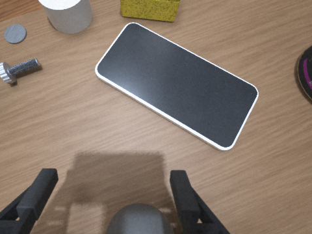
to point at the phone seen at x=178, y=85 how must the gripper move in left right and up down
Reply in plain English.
The end effector points straight at the phone seen at x=178, y=85 after shifting 5.2 cm right and 3.0 cm up.
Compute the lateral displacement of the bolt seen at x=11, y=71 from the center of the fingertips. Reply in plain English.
The left-right offset of the bolt seen at x=11, y=71 with respect to the end effector is 10.0 cm left.
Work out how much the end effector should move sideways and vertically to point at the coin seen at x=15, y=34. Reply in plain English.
Lining up the fingers on the coin seen at x=15, y=34 means moving them 10.9 cm left and 7.2 cm up.
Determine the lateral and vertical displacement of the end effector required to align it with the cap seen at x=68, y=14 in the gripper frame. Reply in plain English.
Before approaching the cap seen at x=68, y=14, the arm must first move 4.7 cm left and 8.8 cm up.
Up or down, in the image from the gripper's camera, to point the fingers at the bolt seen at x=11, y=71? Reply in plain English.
For the fingers to point right at the bolt seen at x=11, y=71, the wrist-cam view says move up.
